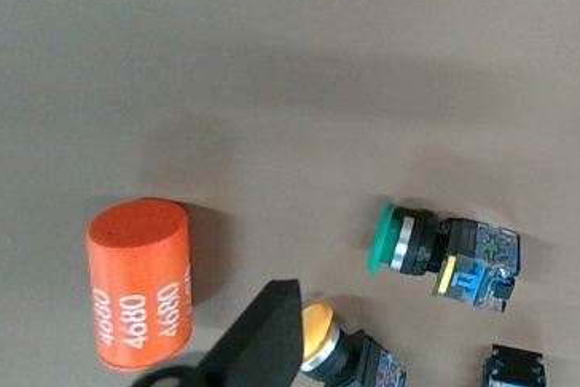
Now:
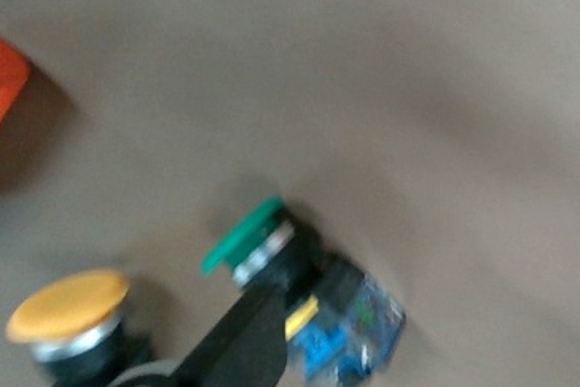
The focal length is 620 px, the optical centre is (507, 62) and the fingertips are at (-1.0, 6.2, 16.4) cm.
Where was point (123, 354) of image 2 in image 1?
[354, 347]
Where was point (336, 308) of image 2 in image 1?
[468, 252]
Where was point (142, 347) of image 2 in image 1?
[363, 338]
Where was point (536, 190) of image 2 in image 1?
[557, 107]
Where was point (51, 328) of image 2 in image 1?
[303, 351]
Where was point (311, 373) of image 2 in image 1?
[473, 297]
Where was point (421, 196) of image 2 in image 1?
[484, 153]
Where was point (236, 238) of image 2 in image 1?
[380, 242]
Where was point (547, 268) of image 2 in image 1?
out of view
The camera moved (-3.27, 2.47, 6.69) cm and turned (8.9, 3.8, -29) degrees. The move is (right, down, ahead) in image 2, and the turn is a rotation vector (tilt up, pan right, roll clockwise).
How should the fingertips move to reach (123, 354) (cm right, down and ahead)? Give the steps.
Same point in image 1: (354, 347)
Lens distortion: small, but the shift is too small to rely on once the turn is undone
Depth by eye ~ 25.7 cm
Right of the camera ~ -16.1 cm
Down from the camera ~ 12.2 cm
Offset = (right, down, depth) - fingertips = (-16.1, 12.2, 25.7) - (-1.0, 6.2, 16.4) = (-15.1, 6.0, 9.3) cm
Is that point where the fingertips would close? no
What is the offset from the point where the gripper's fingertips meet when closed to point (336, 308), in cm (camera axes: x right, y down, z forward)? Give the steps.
Same point in image 1: (468, 252)
Lens distortion: small
Corrected for the turn = (468, 252) rotated by (-8.9, -3.8, 29) degrees = (306, 305)
Parallax in x = 306 - 336 = -30 px
Pixels from centre = 306 - 507 = -201 px
Depth = (focal length * move right - pixels from centre * move ahead) / parallax = (620 * (-3.27) - (-201) * 6.69) / (-30) = (-2027.4 - (-1344.69)) / (-30) = -682.71 / (-30) = 22.8 cm
Right of the camera = (x - centre x) * depth / focal length = (336 - 507) * 22.8 / 620 = -6.3 cm
Down from the camera = (y - centre y) * depth / focal length = (308 - 62) * 22.8 / 620 = 9.0 cm
Offset = (right, down, depth) - fingertips = (-6.3, 9.0, 22.8) - (-1.0, 6.2, 16.4) = (-5.3, 2.8, 6.4) cm
Is that point where the fingertips would close? no
